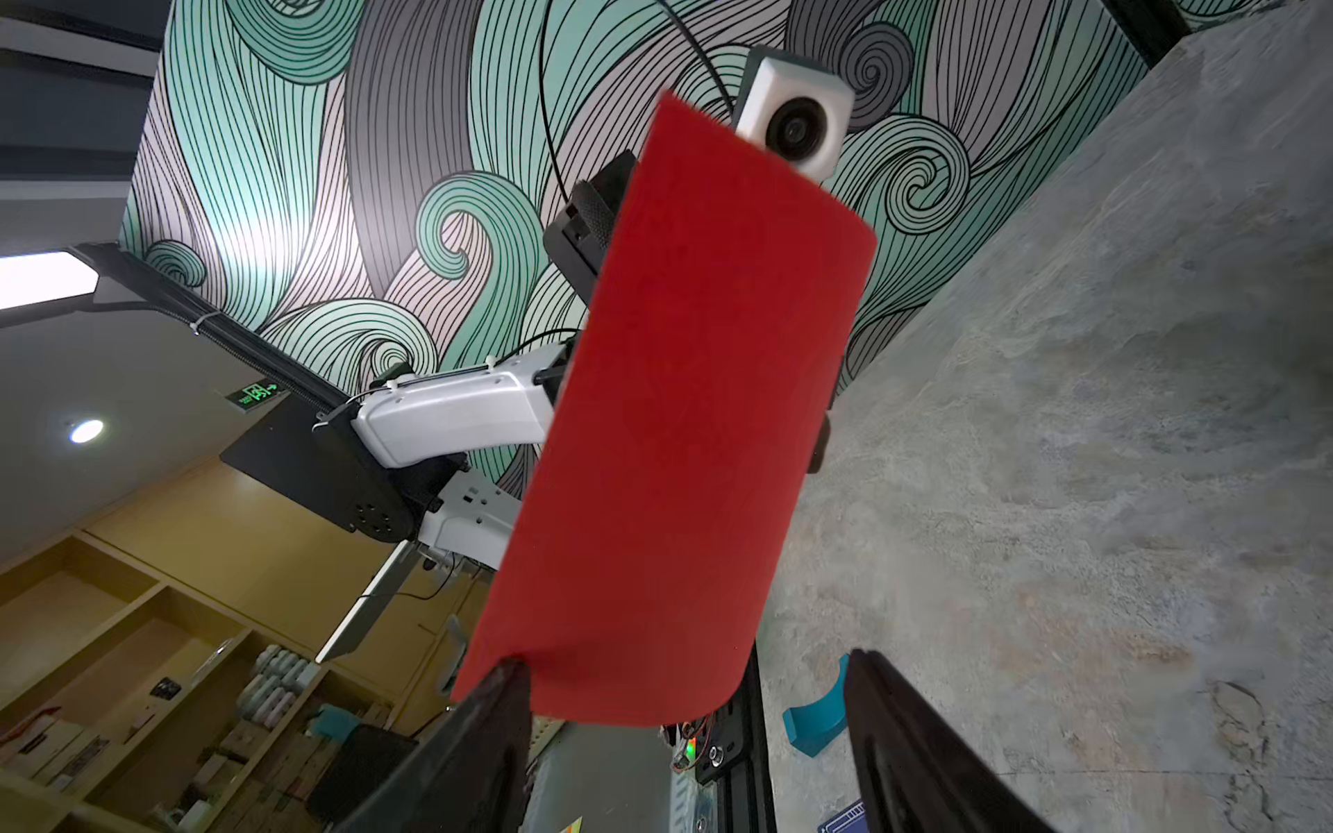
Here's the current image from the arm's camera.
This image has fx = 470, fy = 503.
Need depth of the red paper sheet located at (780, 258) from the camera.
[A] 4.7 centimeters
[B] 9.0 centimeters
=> [B]
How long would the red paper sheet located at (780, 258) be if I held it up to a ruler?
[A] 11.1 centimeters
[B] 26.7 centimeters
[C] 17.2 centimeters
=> [A]
